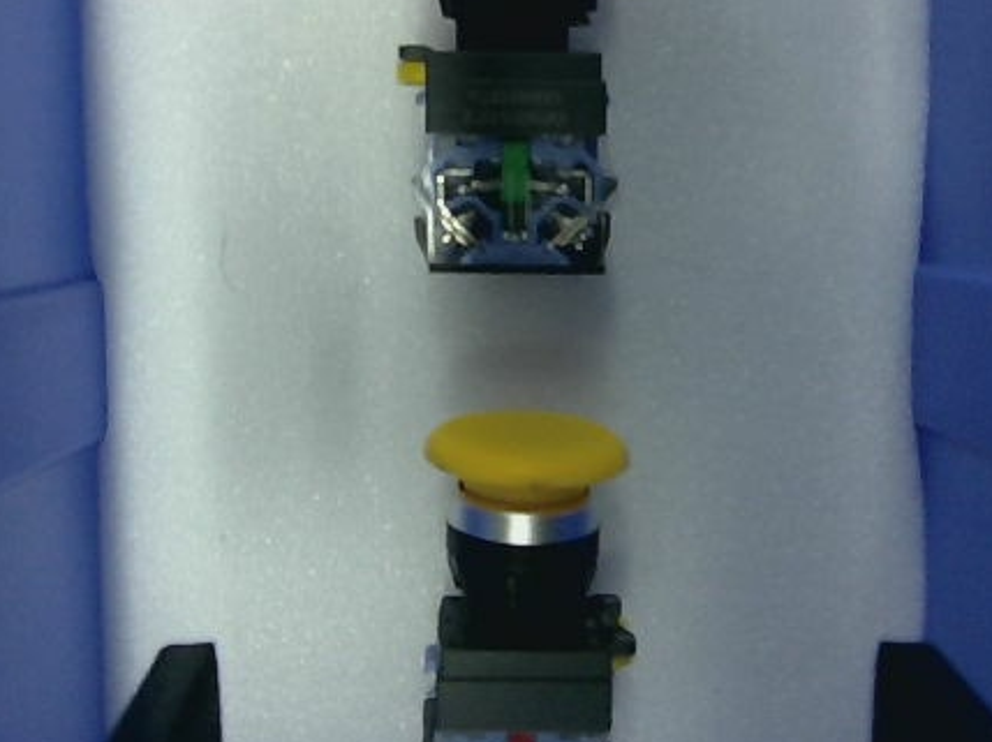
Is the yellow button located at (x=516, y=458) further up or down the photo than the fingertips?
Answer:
up
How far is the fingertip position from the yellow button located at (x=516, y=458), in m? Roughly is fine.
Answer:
0.04
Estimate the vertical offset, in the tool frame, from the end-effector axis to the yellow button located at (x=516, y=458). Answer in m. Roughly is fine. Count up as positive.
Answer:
0.02
